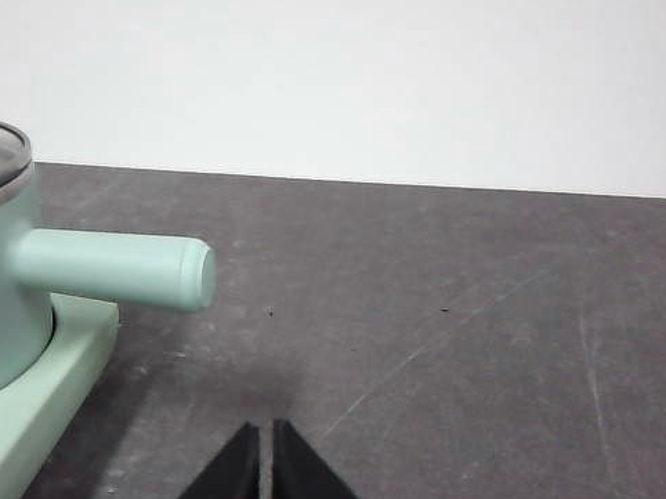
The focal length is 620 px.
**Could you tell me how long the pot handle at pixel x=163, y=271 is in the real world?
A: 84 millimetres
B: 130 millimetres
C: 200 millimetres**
A

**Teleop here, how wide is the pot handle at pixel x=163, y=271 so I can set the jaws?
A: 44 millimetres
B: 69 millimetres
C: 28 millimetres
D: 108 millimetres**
C

